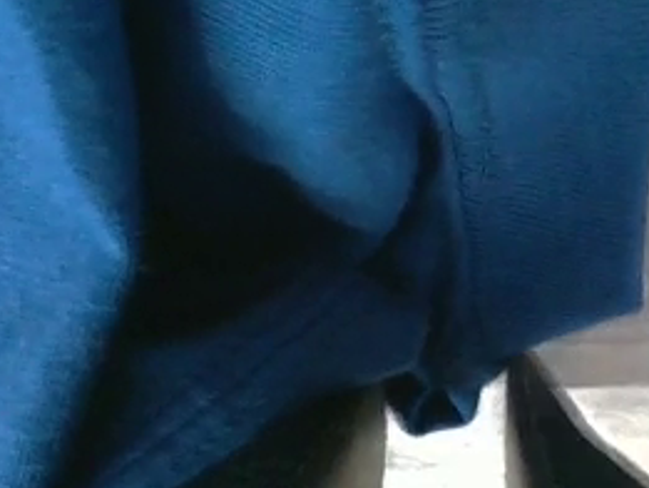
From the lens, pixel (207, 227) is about 5 inches away.
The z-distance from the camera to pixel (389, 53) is 4 inches.
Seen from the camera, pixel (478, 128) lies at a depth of 4 inches.
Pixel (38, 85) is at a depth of 4 inches.
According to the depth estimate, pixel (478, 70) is 4 inches from the camera.
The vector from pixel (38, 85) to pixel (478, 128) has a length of 2 inches.
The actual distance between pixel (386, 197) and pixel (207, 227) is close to 1 inch.
